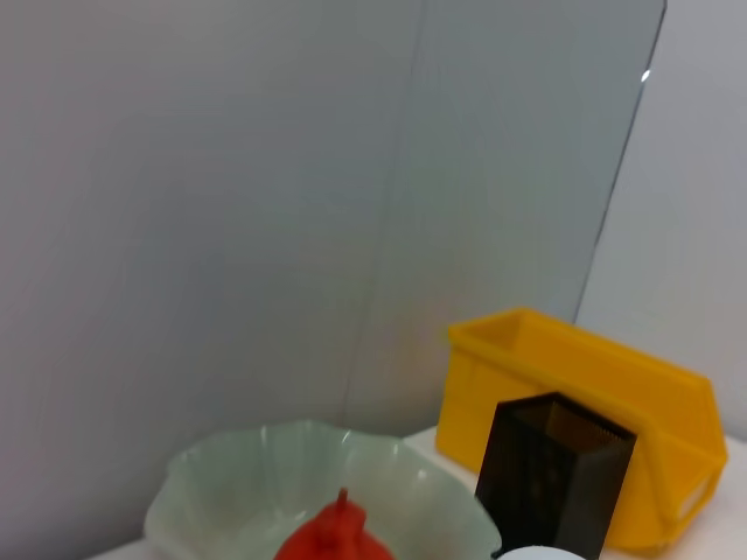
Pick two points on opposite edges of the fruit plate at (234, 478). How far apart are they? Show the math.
Real span: about 20.4 cm
Opposite edges: (161, 490), (473, 490)
Span in pixels = 473 - 161 = 312 px
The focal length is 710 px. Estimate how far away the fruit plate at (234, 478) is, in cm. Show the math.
Depth = focal length * real span / span in pixels = 710 * 20.4 / 312 = 46.4 cm
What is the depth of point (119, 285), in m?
0.440
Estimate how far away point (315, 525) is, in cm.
41.5
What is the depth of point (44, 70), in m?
0.369
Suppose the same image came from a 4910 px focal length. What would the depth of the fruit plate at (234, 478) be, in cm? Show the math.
Depth = focal length * real span / span in pixels = 4910 * 20.4 / 312 = 321.0 cm
